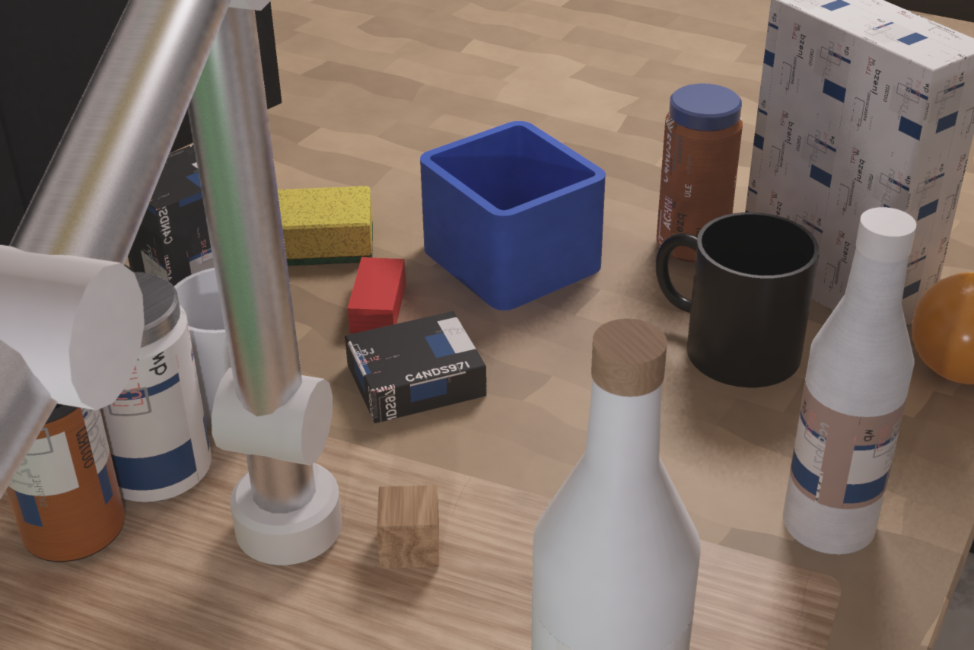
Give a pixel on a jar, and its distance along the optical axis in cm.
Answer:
[698,161], 105.9 cm

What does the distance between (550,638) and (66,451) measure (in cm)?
34.5

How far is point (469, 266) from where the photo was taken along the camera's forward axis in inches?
42.56

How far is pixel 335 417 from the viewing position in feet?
3.177

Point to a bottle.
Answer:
(854, 396)

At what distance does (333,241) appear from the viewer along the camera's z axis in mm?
1112

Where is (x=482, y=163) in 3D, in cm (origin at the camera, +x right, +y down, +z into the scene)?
(-0.4, -13.6, 113.1)

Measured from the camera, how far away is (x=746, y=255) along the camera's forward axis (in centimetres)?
102.0

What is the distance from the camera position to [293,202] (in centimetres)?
113.3

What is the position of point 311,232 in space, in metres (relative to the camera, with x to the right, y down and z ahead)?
(-0.144, -0.076, 1.106)

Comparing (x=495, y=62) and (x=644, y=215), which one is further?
(x=495, y=62)

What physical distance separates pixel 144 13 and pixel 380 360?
1.433ft

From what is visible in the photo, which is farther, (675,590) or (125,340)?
(675,590)

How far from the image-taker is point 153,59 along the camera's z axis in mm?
555

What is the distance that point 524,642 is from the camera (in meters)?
0.801

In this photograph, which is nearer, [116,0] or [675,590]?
[675,590]

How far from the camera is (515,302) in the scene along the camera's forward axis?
107.0 centimetres

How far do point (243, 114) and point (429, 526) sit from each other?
290 millimetres

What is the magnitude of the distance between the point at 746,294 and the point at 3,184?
540 millimetres
